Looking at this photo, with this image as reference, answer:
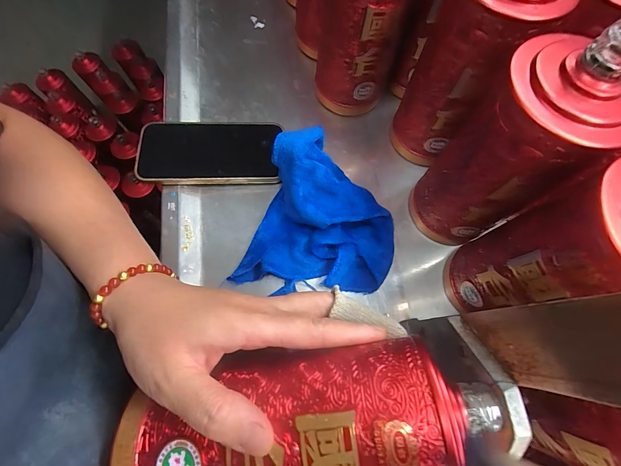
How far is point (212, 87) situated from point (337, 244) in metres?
0.26

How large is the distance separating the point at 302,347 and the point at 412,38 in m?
0.33

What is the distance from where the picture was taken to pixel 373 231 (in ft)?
1.04

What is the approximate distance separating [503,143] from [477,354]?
13.5 cm

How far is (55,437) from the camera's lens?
0.17 metres

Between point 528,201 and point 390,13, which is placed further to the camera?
point 390,13

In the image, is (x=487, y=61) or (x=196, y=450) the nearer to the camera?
(x=196, y=450)

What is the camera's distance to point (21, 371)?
0.515 ft

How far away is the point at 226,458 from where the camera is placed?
5.86 inches

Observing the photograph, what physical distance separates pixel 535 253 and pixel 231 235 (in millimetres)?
259

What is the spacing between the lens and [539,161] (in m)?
0.19

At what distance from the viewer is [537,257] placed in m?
0.20

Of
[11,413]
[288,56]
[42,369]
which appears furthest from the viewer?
[288,56]

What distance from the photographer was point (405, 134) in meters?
0.34

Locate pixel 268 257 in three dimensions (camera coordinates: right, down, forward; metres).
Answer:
(-0.041, 0.024, 0.300)

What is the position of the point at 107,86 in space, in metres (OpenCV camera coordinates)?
(-0.607, -0.438, 0.916)

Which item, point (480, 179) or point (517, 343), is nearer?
point (517, 343)

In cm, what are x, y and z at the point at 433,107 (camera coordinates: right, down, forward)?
(11.8, -12.0, 29.4)

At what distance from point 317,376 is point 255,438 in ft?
0.13

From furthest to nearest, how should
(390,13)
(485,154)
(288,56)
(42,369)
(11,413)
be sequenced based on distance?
1. (288,56)
2. (390,13)
3. (485,154)
4. (42,369)
5. (11,413)

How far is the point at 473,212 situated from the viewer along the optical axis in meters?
0.26

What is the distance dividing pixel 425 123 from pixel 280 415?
28.9 centimetres

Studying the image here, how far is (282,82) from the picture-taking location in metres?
0.39
